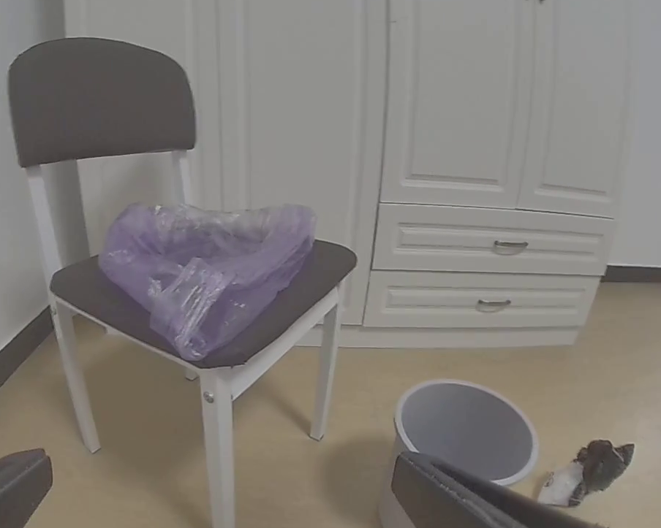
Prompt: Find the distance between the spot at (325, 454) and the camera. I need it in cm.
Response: 76.4 centimetres

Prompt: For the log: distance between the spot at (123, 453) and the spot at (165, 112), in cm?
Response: 71.3 centimetres

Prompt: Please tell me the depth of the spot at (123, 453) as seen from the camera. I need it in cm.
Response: 66.0 centimetres

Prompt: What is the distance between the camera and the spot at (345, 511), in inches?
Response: 25.1 inches

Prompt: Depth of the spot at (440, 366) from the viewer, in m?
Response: 1.111 metres

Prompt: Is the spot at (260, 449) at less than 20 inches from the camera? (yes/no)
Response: No

